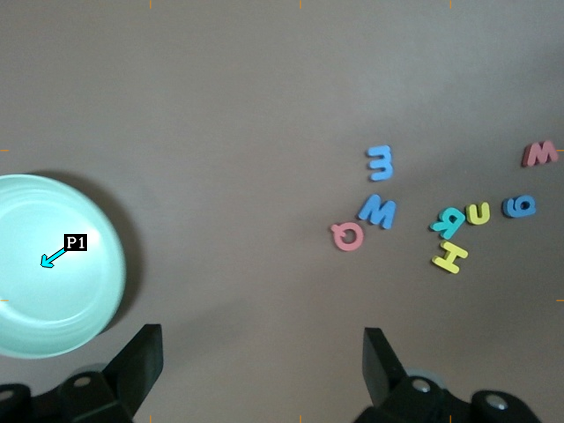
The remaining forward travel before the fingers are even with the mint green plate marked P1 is 8.4 inches.
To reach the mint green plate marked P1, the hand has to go left.
